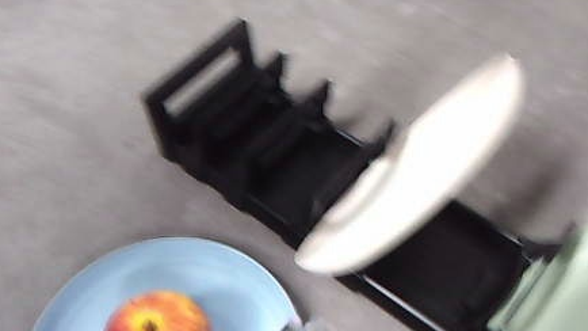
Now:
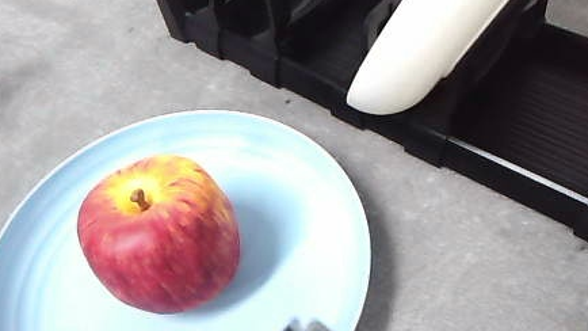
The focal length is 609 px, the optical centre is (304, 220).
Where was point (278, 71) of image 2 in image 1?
[244, 203]
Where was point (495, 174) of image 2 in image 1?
[392, 306]
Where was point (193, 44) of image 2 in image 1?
[178, 164]
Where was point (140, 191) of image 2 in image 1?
[149, 322]
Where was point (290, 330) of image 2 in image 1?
on the gripper
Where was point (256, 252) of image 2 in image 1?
out of view
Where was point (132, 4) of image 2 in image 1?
[128, 120]
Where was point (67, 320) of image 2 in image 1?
out of view
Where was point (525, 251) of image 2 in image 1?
out of view
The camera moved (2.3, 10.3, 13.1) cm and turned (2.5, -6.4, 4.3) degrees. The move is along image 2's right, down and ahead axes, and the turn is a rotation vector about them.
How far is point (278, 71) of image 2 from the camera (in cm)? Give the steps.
Match in image 1: (244, 203)
Lens distortion: small
Corrected for the turn = (244, 203) rotated by (-2.5, 6.4, -4.3) degrees = (312, 232)
Shift in y = 232 − 71 = 161 px
Pixels from centre = 232 − 220 = 12 px
Depth = (focal length × move down − pixels from centre × move ahead) ÷ shift = (609 × 10.3 − 12 × 13.1) ÷ 161 = (6272.7 − 157.2) ÷ 161 = 6115.5 ÷ 161 = 38.0 cm
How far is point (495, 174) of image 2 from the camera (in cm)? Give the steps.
Match in image 1: (392, 306)
Lens distortion: small
Corrected for the turn = (392, 306) rotated by (-2.5, 6.4, -4.3) degrees = (471, 326)
Shift in y = 326 − 174 = 152 px
Pixels from centre = 326 − 220 = 106 px
Depth = (focal length × move down − pixels from centre × move ahead) ÷ shift = (609 × 10.3 − 106 × 13.1) ÷ 152 = (6272.7 − 1388.6) ÷ 152 = 4884.1 ÷ 152 = 32.1 cm
